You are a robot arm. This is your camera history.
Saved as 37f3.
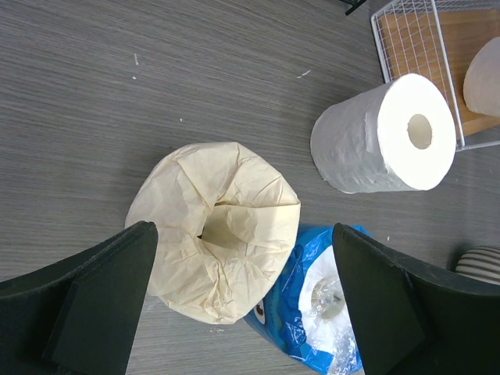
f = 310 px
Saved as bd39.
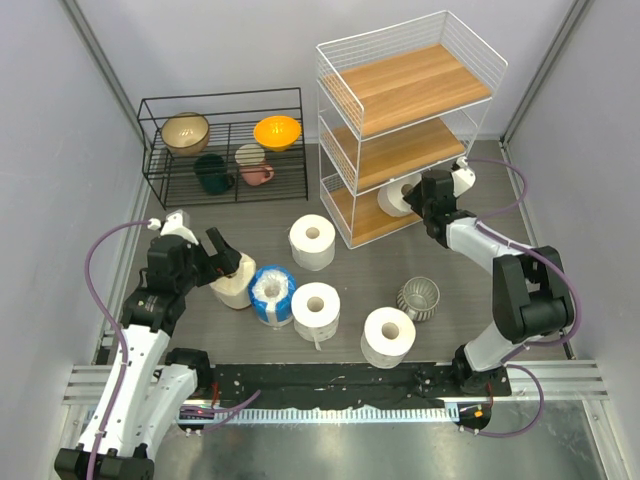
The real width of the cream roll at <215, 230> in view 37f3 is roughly 10 centimetres.
